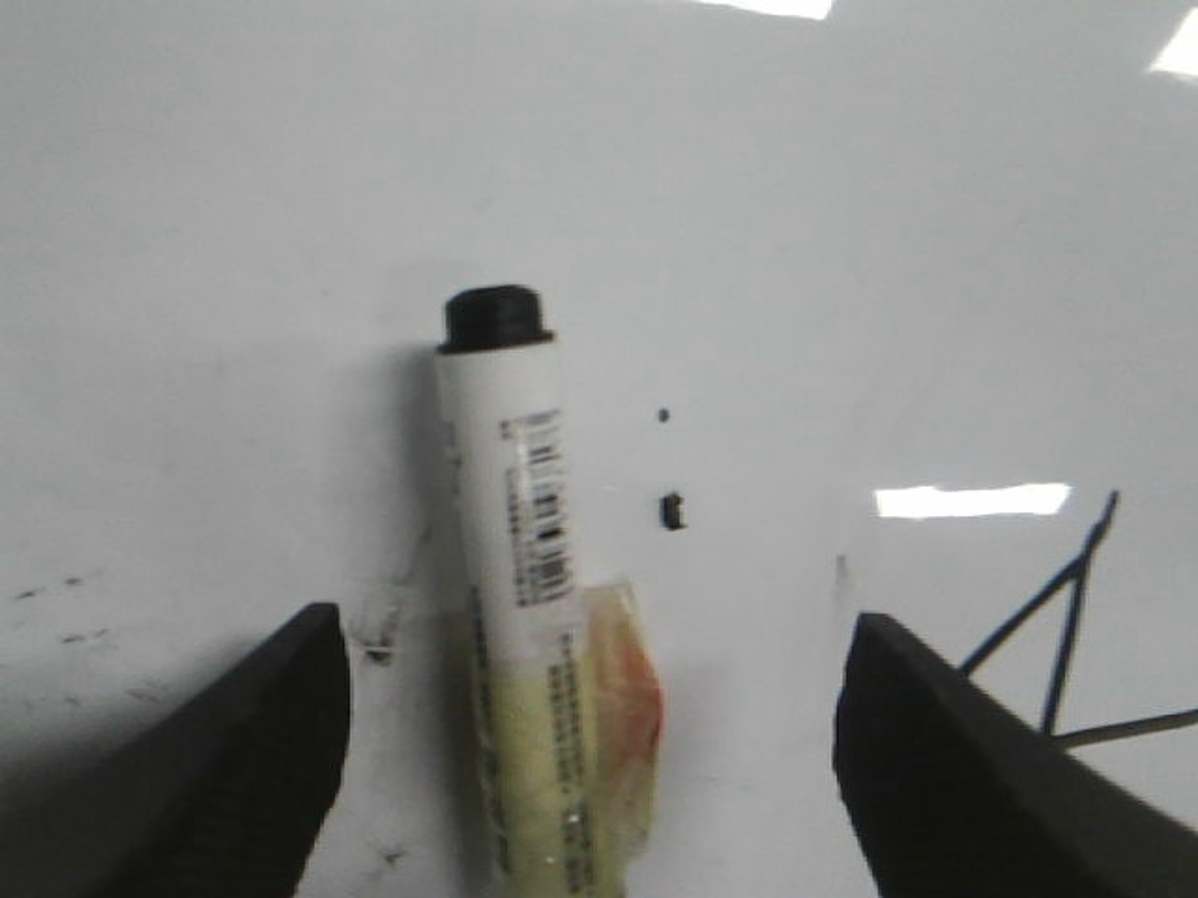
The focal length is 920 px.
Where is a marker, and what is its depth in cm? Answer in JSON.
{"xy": [496, 360], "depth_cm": 11.8}
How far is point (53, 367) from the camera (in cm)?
12.7
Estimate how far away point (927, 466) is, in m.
0.173
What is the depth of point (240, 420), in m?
0.135
